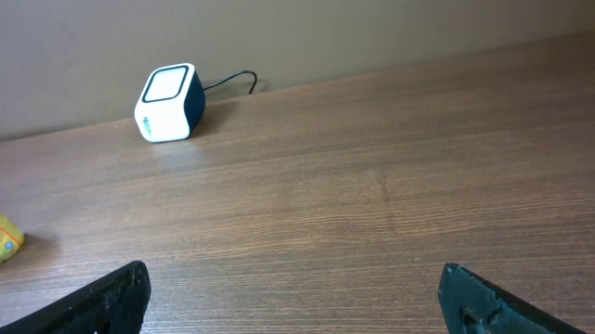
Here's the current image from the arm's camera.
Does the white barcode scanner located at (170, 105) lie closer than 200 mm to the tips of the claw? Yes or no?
No

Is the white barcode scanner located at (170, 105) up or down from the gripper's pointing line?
Down

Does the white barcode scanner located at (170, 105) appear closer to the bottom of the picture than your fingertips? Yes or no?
No

